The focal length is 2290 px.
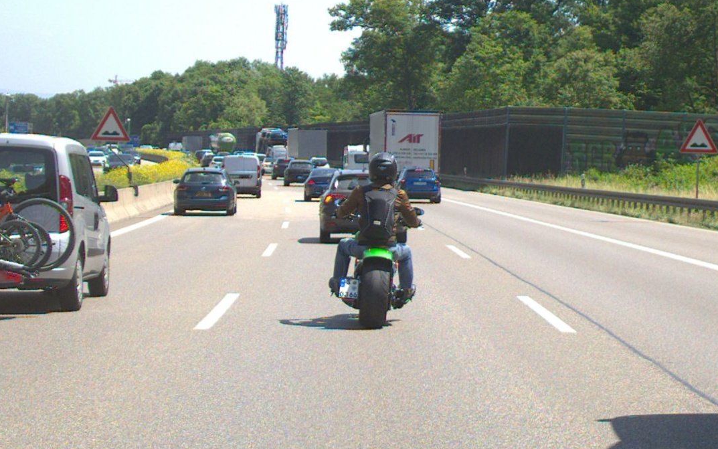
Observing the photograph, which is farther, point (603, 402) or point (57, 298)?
point (57, 298)

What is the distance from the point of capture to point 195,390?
15.6 meters

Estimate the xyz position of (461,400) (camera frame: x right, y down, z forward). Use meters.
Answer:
(0.68, 1.15, 15.14)

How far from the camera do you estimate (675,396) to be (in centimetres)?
1544

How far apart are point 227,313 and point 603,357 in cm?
595

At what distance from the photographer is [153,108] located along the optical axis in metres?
68.0

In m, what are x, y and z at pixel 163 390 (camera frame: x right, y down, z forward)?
(-1.32, 1.11, 15.56)

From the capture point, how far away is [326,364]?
17.7 m

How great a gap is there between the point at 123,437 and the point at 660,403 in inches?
154

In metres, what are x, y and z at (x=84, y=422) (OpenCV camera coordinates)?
(-1.63, 1.17, 13.66)

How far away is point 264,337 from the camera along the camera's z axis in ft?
67.2

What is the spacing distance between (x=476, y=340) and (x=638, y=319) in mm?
3894

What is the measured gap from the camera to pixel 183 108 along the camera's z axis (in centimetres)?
6825

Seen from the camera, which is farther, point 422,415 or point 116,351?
point 116,351

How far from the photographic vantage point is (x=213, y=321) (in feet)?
73.6

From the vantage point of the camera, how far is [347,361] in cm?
1812

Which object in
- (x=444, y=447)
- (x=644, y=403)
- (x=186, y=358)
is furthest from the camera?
(x=186, y=358)

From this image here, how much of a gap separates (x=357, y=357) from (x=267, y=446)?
5.79m

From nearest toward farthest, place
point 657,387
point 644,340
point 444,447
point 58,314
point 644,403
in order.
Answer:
point 444,447, point 644,403, point 657,387, point 644,340, point 58,314

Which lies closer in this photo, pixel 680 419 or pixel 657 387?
pixel 680 419

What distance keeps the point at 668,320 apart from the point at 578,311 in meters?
1.38

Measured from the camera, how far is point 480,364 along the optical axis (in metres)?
17.8

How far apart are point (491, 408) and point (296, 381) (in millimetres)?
2252
